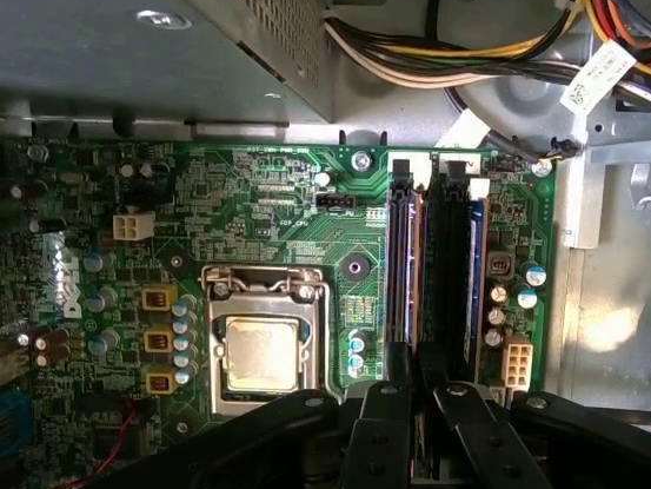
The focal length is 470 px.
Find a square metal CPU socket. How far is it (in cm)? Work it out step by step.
Location: (263, 352)
Endpoints: (226, 354), (299, 354)
Size in the image = 299 - 226 = 73 px
Real size ≈ 3.1 cm
Depth = focal length * real size / size in the image = 470 * 3.1 / 73 = 20.0 cm
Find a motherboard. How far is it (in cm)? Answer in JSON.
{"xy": [192, 282], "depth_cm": 19.5}
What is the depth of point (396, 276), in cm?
17.6
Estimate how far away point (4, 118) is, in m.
0.189
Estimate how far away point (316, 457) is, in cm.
10.5
